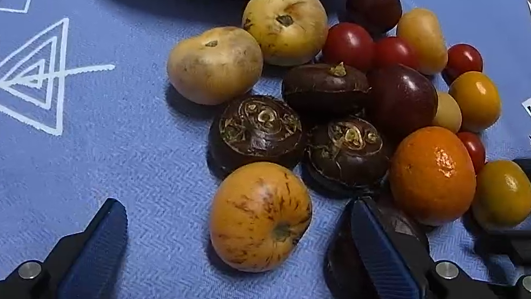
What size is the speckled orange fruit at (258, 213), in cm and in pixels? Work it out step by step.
Real size ≈ 4.0 cm
Edges: (225, 264), (288, 169)
Apparent size = √((288 - 225)² + (264 - 169)²) = 114 px
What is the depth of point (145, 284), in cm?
11.3
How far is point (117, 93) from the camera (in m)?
0.162
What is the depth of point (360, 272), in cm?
10.6
